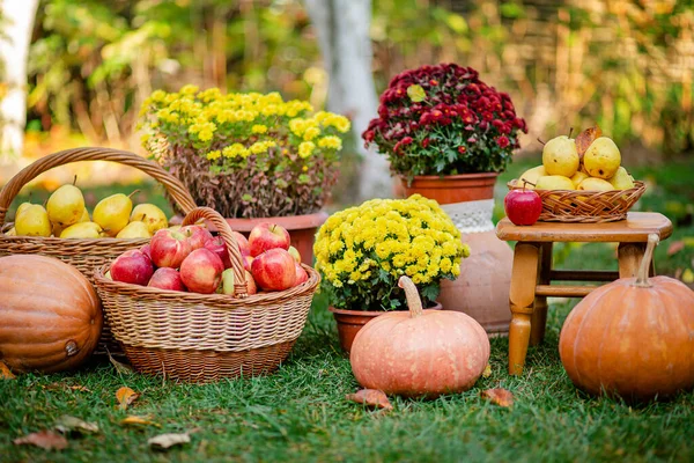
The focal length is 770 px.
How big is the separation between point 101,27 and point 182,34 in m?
1.00

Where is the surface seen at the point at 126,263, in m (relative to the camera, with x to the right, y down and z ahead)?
(-0.79, 0.11, 2.76)

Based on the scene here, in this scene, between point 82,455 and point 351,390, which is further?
point 351,390

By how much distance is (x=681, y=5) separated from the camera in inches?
275

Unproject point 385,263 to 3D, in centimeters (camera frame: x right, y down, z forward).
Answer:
(15, 12, 300)

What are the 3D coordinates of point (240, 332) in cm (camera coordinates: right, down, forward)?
(-38, 36, 272)

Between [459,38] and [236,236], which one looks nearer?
[236,236]

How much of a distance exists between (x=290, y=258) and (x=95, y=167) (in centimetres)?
725

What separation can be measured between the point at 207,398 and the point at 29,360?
72cm

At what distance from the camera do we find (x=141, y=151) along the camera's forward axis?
9562mm

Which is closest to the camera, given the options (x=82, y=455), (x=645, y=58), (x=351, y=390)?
(x=82, y=455)

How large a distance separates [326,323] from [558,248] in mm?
2276

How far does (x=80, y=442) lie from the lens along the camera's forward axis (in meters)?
2.20

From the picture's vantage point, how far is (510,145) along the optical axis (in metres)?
3.48

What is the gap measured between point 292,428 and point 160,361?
72 cm

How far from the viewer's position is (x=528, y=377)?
2770 mm

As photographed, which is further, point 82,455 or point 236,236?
point 236,236

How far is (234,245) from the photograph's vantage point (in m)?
2.62

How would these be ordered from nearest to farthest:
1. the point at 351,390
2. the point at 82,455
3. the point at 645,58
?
the point at 82,455, the point at 351,390, the point at 645,58

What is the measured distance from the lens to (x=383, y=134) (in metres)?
3.50

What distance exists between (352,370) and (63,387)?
1.01 m

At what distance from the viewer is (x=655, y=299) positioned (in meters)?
2.41

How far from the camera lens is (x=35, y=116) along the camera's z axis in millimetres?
10352
